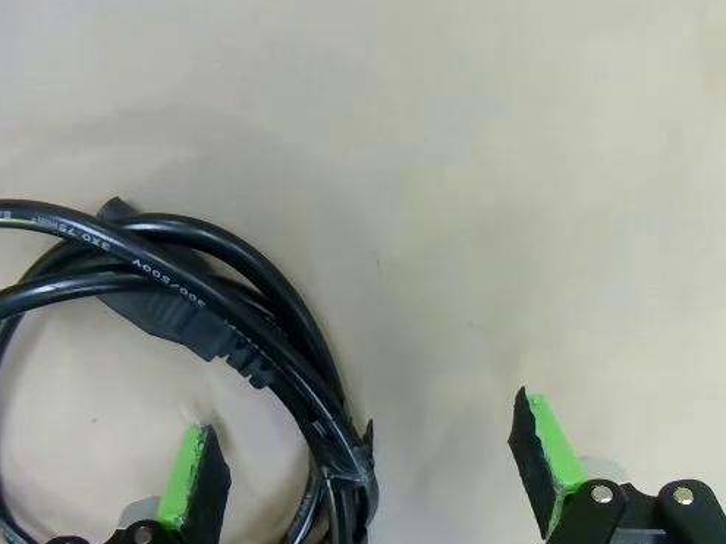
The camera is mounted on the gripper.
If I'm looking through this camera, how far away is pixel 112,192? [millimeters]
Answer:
Around 128 mm
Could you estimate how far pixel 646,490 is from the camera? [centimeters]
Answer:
Around 18.3 cm
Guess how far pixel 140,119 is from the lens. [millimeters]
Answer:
Around 124 mm
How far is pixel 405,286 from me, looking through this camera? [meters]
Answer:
Around 0.145 m
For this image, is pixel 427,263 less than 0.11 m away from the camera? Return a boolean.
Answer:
False
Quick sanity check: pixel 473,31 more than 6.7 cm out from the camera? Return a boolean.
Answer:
True
